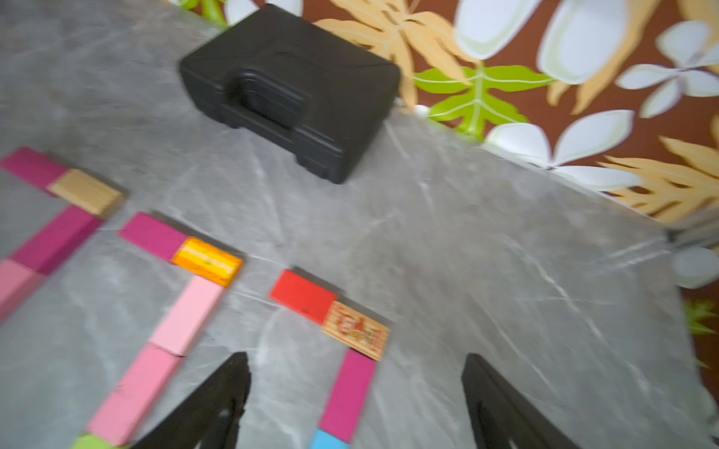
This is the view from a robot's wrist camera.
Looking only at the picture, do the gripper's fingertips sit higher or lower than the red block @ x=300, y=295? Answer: The gripper's fingertips are lower in the picture.
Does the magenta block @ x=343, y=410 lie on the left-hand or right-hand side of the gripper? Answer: The magenta block @ x=343, y=410? left.
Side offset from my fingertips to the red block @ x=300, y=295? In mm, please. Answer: About 57 millimetres left.
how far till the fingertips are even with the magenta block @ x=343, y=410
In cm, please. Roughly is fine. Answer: 6 centimetres from the fingertips.
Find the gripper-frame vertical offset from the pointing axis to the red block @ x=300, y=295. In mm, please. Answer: Go 82 millimetres down.
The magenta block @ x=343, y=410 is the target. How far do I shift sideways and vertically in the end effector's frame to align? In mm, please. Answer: Shift 13 millimetres left and 139 millimetres down.
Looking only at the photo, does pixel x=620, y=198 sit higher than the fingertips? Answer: Yes.
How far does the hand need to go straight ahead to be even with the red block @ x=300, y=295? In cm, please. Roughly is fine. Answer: I'd say 13 centimetres.
